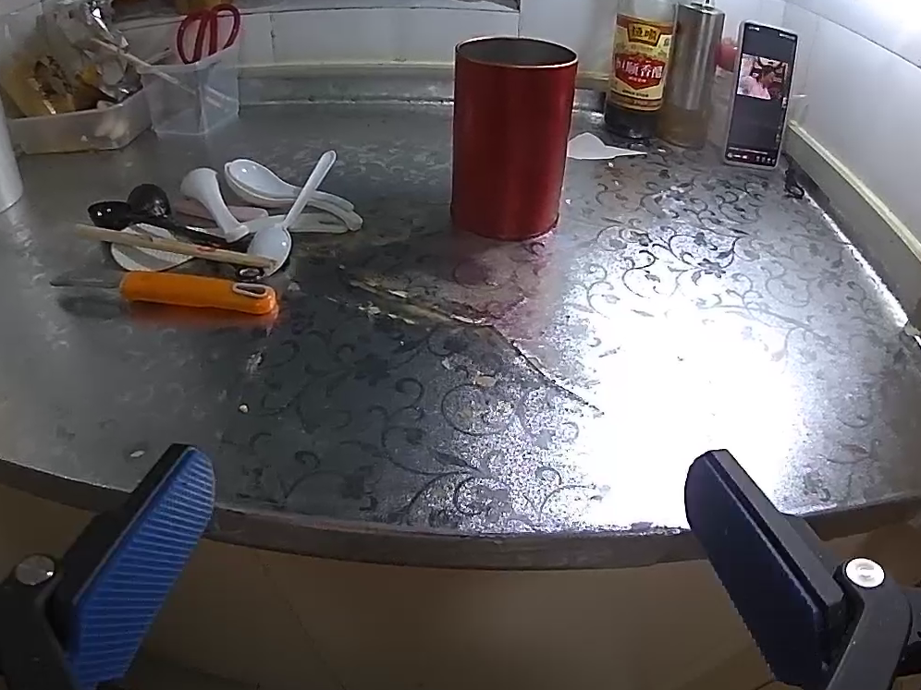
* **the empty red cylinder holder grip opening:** 0.090 m.
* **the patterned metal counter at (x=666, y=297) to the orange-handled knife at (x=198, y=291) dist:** 0.332 m.
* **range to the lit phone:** 0.539 m.
